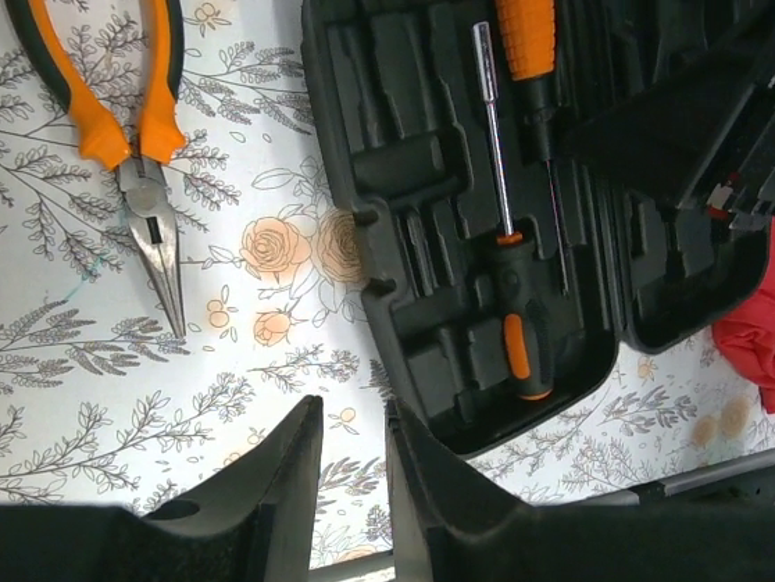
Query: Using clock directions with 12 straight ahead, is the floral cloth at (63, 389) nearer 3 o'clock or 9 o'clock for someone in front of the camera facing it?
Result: 3 o'clock
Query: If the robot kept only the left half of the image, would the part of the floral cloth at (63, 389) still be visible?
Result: yes
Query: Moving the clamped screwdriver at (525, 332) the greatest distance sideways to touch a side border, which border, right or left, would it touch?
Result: left
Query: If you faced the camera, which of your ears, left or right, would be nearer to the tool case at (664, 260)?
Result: left
